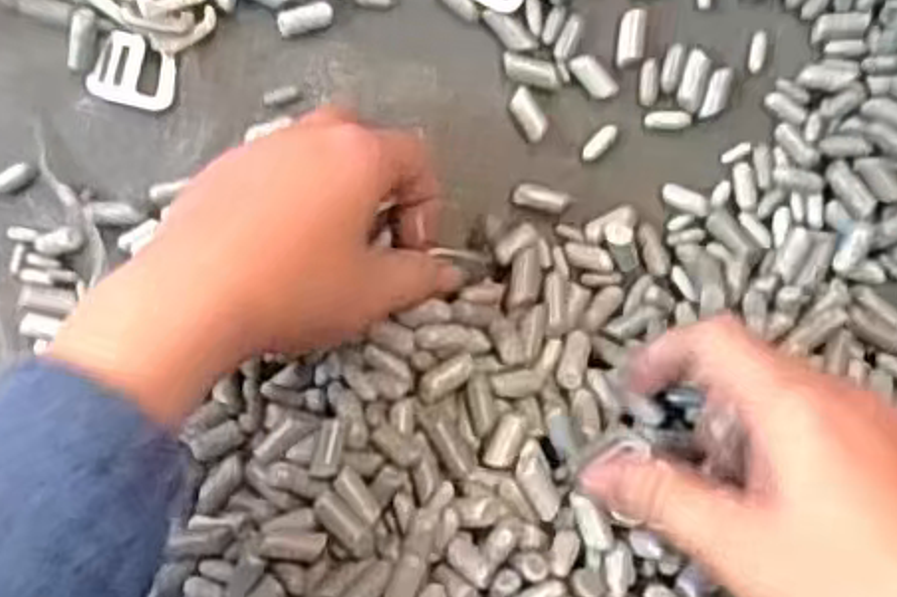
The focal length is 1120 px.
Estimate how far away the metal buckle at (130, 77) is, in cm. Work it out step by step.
Edge pixels: (88, 73), (176, 100)
Physical size ≈ 3.4 cm
Size in the image = √((176 - 88)² + (100 - 73)²) = 92 px
Distance = focal length · physical size / size in the image = 1120 · 3.4 / 92 = 41.4 cm
